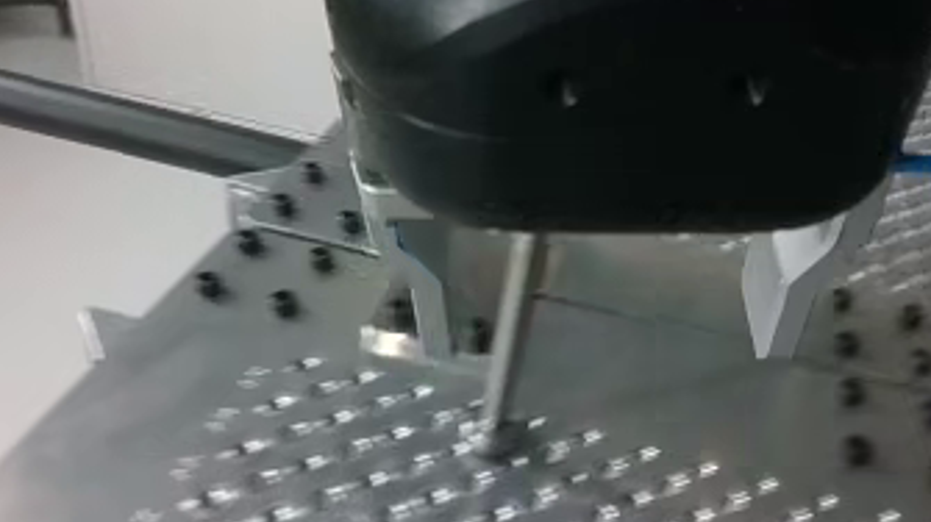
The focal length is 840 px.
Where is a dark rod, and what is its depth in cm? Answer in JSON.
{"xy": [162, 134], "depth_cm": 45.7}
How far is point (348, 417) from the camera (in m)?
0.279
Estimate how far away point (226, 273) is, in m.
0.324
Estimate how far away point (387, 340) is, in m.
0.302
